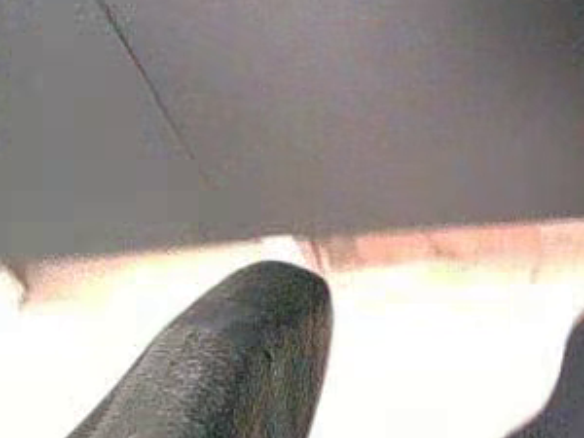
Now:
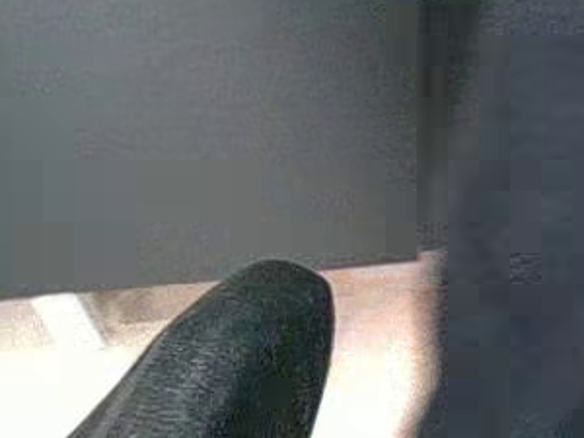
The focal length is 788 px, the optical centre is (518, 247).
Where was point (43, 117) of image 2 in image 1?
[285, 81]
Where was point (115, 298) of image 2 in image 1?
[327, 246]
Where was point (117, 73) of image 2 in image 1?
[350, 38]
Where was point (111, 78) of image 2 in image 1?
[345, 43]
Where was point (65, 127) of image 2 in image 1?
[302, 90]
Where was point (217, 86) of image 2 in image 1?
[438, 49]
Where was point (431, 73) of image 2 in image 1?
out of view
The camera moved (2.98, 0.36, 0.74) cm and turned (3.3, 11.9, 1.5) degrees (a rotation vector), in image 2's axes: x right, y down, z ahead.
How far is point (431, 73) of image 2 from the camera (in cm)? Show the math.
Match in image 1: out of view, so can't triangulate
Depth by eye ~ 54.3 cm
